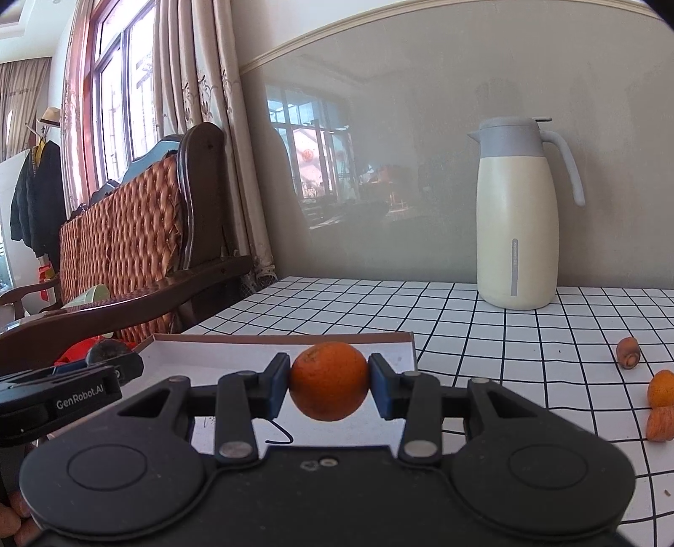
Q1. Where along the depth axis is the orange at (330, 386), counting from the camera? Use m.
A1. 0.116 m

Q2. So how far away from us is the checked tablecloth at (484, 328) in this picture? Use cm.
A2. 36.8 cm

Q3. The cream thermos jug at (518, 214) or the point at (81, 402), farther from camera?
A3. the cream thermos jug at (518, 214)

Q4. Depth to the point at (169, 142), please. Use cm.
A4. 70.6 cm

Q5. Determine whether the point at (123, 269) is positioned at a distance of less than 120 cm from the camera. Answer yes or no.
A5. yes

